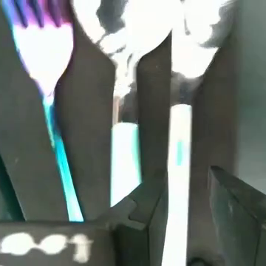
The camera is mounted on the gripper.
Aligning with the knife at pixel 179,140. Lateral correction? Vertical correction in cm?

0.6 cm left / 1.4 cm up

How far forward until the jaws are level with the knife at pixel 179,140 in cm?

1.0 cm

